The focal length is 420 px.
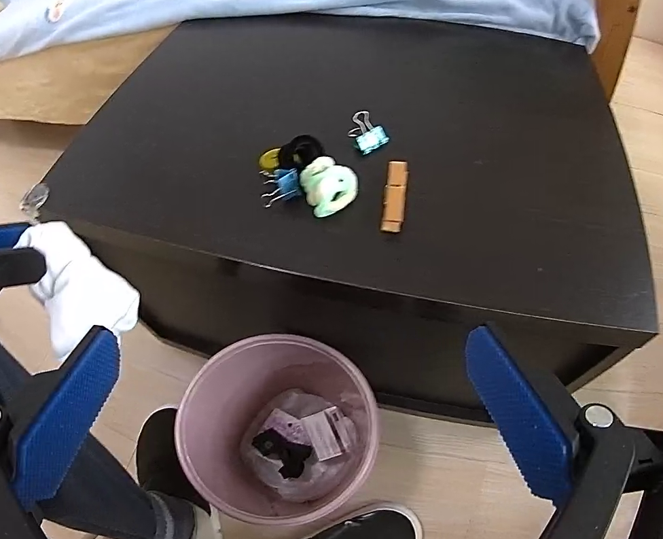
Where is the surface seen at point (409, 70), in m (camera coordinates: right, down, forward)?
(0.086, -0.206, 0.401)

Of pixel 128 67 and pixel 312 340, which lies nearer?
pixel 312 340

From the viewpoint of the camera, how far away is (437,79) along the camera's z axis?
38.9 centimetres

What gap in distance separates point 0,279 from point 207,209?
0.675 ft

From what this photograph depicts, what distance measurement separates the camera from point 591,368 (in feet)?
1.01

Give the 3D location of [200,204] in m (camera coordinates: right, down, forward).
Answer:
(-0.108, -0.053, 0.330)

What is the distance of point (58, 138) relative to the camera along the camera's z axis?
103.1 cm

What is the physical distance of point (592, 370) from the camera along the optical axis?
311mm

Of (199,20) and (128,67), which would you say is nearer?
(199,20)

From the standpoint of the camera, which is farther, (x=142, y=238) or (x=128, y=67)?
(x=128, y=67)

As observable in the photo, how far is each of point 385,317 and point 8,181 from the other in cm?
122.5

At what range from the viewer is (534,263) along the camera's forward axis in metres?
0.27

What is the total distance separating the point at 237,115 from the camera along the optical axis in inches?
15.24

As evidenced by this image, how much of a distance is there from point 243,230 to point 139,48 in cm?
51.3

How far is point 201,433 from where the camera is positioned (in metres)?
0.45

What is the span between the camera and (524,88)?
1.224 ft

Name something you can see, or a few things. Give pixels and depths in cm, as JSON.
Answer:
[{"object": "green squiggle", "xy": [328, 183], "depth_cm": 29.1}, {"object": "black table", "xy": [494, 213], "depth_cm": 29.9}, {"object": "black scrap", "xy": [284, 451], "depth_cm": 53.5}, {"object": "bin", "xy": [209, 383], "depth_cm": 44.6}, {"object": "wooden clothespin", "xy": [396, 196], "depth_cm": 30.1}]

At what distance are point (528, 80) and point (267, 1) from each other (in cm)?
36.3
